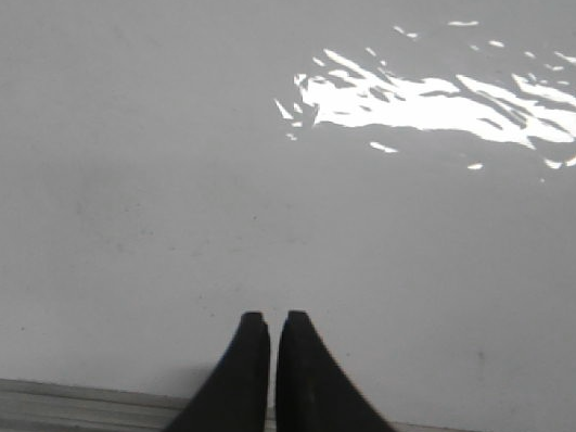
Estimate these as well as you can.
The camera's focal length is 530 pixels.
<question>What's the depth of the spot at pixel x=309, y=388 in this frame? Tell me briefly.</question>
<answer>Roughly 8.3 centimeters.</answer>
<question>I want to know how far the spot at pixel x=533, y=259 is from the camera. Tell me briefly.</question>
<answer>Around 17.3 centimeters.</answer>
<question>From the viewpoint of this shot, is the spot at pixel x=510, y=128 under 30 centimeters away?</question>
<answer>yes</answer>
<question>Tell me how far into the scene the spot at pixel x=197, y=138 sits, measured from the camera. Tell me briefly.</question>
<answer>Close to 16.8 centimeters.</answer>
